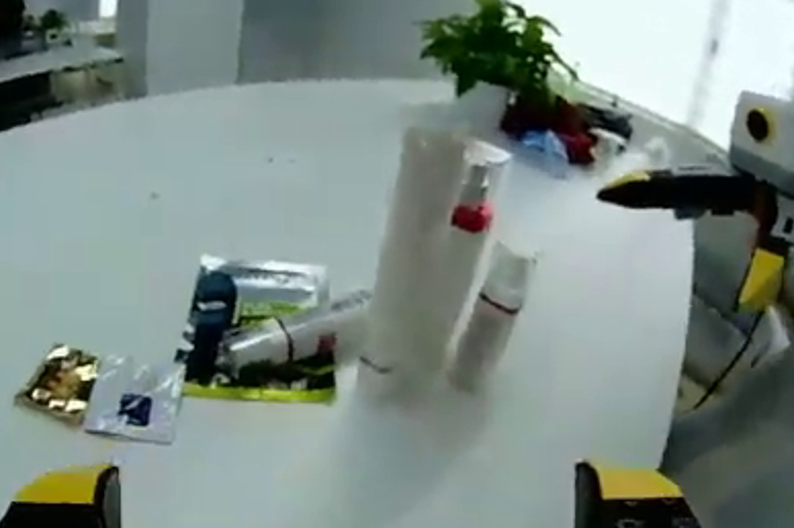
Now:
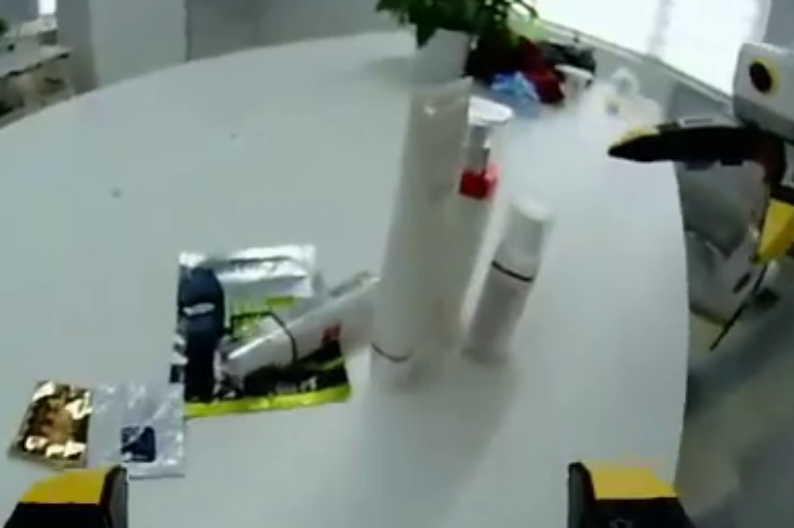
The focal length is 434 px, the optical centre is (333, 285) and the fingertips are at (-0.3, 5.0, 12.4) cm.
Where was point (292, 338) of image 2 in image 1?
[290, 340]
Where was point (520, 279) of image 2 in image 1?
[504, 310]
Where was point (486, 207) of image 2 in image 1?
[479, 242]
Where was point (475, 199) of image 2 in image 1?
[468, 233]
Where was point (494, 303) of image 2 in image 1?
[479, 331]
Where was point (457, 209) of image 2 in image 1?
[448, 240]
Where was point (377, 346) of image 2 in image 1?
[365, 357]
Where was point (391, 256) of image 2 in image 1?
[382, 275]
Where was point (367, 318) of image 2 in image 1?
[361, 332]
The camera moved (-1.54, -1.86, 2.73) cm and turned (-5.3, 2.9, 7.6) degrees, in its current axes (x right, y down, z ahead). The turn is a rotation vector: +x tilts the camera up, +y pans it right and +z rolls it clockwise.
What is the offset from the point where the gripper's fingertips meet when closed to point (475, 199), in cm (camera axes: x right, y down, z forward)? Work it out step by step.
Match in image 1: (468, 233)
Lens distortion: too large to triangulate
Estimated depth ≈ 23.1 cm
Right of the camera ≈ 8.0 cm
Down from the camera ≈ -4.8 cm
From the fingertips = (right, down, depth) − fingertips = (8.0, -4.8, 23.1) − (-0.3, 5.0, 12.4) = (8.3, -9.8, 10.7) cm
If I closed now, would that point be between the fingertips? no
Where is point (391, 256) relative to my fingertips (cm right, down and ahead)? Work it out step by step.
Match in image 1: (382, 275)
Lens distortion: small
With the camera's turn undone = (382, 275) rotated by (5.3, -2.9, -7.6) degrees = (356, 230)
Shift in x = 356 − 391 = -35 px
Pixels from centre = 356 − 333 = 23 px
Depth = (focal length × move right − pixels from centre × move ahead) ÷ shift = (434 × (-1.54) − 23 × 2.73) ÷ (-35) = (-668.36 − 62.79) ÷ (-35) = -731.15 ÷ (-35) = 20.9 cm
Right of the camera = (x − centre x) × depth ÷ focal length = (391 − 333) × 20.9 ÷ 434 = 2.8 cm
Down from the camera = (y − centre y) × depth ÷ focal length = (256 − 285) × 20.9 ÷ 434 = -1.4 cm
From the fingertips = (right, down, depth) − fingertips = (2.8, -1.4, 20.9) − (-0.3, 5.0, 12.4) = (3.1, -6.4, 8.5) cm
If I closed now, would that point be between the fingertips? no
